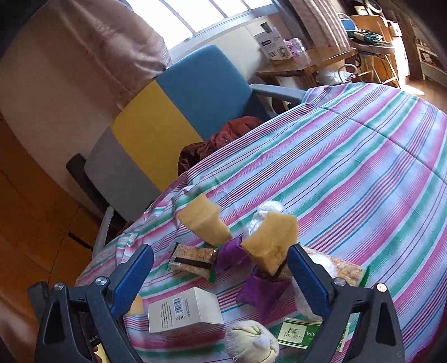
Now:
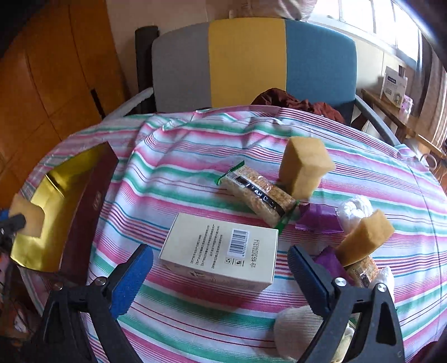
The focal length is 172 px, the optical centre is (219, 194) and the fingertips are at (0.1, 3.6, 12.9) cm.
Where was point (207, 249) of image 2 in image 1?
[166, 317]
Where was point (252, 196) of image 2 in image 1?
[186, 267]
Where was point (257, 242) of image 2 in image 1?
[186, 300]
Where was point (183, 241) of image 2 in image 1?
[156, 318]
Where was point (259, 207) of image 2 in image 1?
[194, 271]
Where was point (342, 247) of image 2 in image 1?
[257, 265]
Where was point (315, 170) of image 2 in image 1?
[206, 224]
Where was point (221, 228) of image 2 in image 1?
[168, 302]
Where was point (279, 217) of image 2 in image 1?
[208, 270]
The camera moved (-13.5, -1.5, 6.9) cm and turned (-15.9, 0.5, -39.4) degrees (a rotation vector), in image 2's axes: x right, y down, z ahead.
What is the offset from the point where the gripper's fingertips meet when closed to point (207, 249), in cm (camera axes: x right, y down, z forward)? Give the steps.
Same point in image 1: (166, 317)
Lens distortion: too large to triangulate
Depth by eye: about 14.1 cm
Right of the camera = (x - centre x) * depth / focal length = (207 - 219) * 14.1 / 172 = -1.0 cm
Down from the camera = (y - centre y) * depth / focal length = (249 - 194) * 14.1 / 172 = 4.5 cm
Offset = (right, down, depth) - fingertips = (-1.0, 4.5, 14.1) - (0.1, 3.6, 12.9) = (-1.1, 0.9, 1.2) cm
If I closed now, would that point be between the fingertips? maybe
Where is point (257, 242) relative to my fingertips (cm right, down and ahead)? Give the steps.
Same point in image 1: (186, 300)
Lens distortion: too large to triangulate
Depth by eye: about 14.1 cm
Right of the camera: about 3.2 cm
Down from the camera: about 4.1 cm
Offset = (right, down, depth) - fingertips = (3.2, 4.1, 14.1) - (0.1, 3.6, 12.9) = (3.1, 0.5, 1.2) cm
If I closed now, would that point be between the fingertips? maybe
